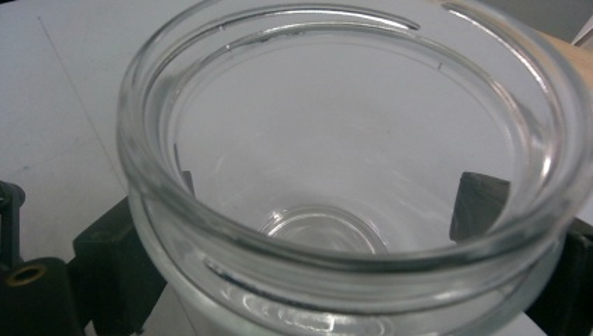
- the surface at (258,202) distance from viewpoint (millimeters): 174
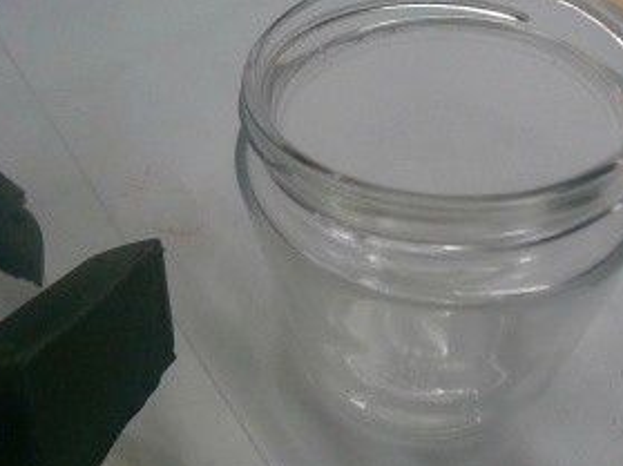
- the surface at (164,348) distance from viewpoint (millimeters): 83
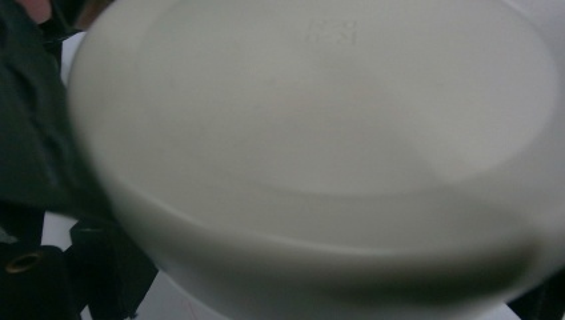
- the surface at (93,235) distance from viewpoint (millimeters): 61
